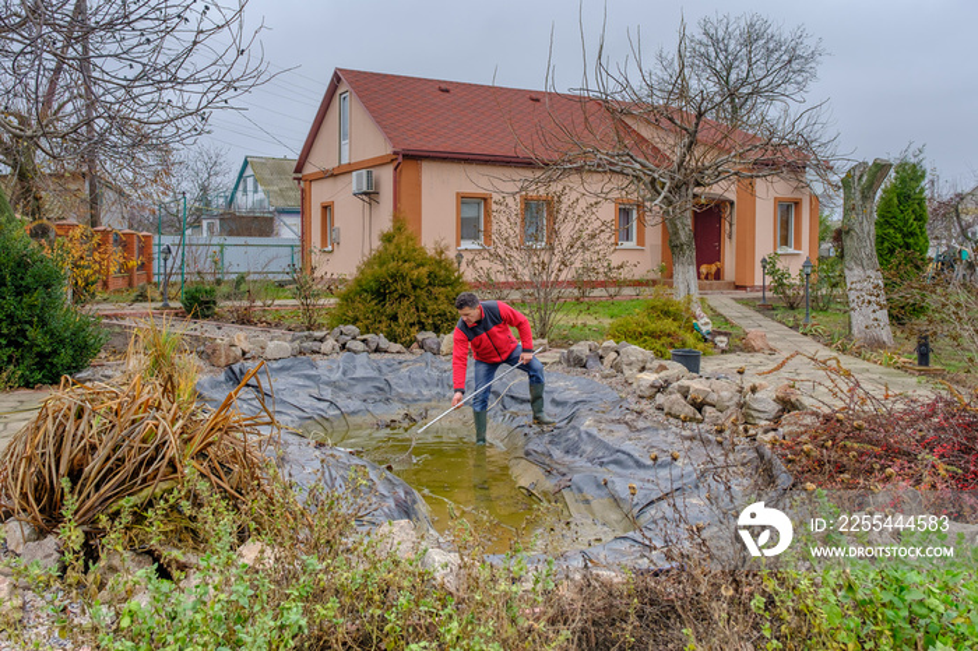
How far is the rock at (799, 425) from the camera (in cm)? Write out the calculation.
Edges: (780, 427), (818, 416)
Real span ≈ 25.6 cm
Apparent span = √((818 - 780)² + (427 - 416)²) = 40 px
Focal length ≈ 760 px
Distance = focal length × real span / apparent span = 760 × 25.6 / 40 = 486.4 cm
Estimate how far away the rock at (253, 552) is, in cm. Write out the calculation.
Edges: (236, 554), (274, 554)
Real span ≈ 15.2 cm
Apparent span = 274 - 236 = 38 px
Distance = focal length × real span / apparent span = 760 × 15.2 / 38 = 304.0 cm
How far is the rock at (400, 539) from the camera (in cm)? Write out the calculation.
Edges: (372, 537), (420, 537)
Real span ≈ 21.9 cm
Apparent span = 420 - 372 = 48 px
Distance = focal length × real span / apparent span = 760 × 21.9 / 48 = 346.8 cm
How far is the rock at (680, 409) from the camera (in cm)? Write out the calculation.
Edges: (663, 405), (702, 418)
Real span ≈ 33.8 cm
Apparent span = √((702 - 663)² + (418 - 405)²) = 41 px
Distance = focal length × real span / apparent span = 760 × 33.8 / 41 = 626.5 cm
